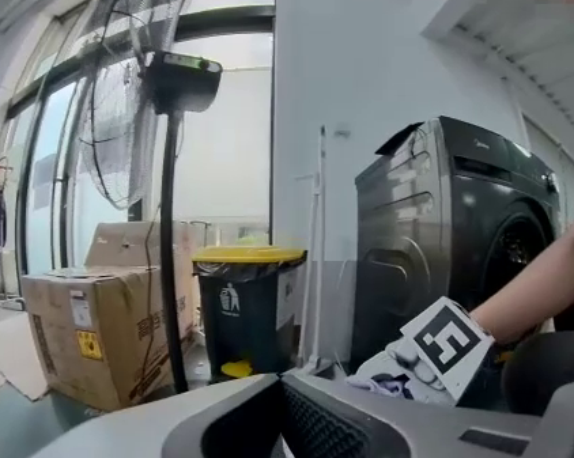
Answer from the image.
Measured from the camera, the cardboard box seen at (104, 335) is 415 mm away.
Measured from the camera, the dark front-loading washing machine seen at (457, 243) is 337 mm away.
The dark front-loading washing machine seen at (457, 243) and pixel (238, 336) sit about 734 mm from each other.
